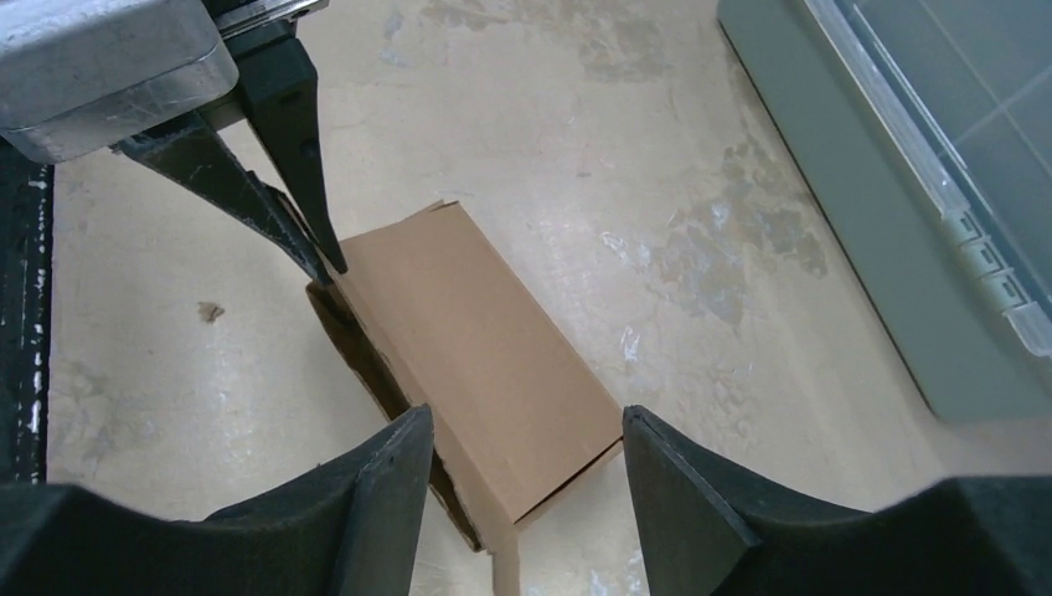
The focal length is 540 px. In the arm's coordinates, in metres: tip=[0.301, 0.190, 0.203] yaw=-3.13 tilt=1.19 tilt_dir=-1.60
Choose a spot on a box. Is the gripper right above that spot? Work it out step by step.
Box: at (447, 338)
Spot straight below the gripper: (506, 453)
Gap right in the picture ≈ -0.032 m
Gap up in the picture ≈ 0.059 m
Picture right, in the arm's axes = (cos(yaw), sin(yaw)) = (cos(-3.13), sin(-3.13)) = (-1.000, -0.012)
Picture up, in the arm's axes = (-sin(yaw), cos(yaw)) = (0.012, -1.000)
Move = gap right * picture right + gap up * picture up = -0.032 * (-1.000, -0.012) + 0.059 * (0.012, -1.000) = (0.033, -0.059) m
Goal = tip + move = (0.301, 0.190) + (0.033, -0.059) = (0.334, 0.131) m
Length of the move = sqrt(0.033^2 + (-0.059)^2) = 0.068 m
Lined up (within 0.02 m)? 0.068 >= 0.02, so no
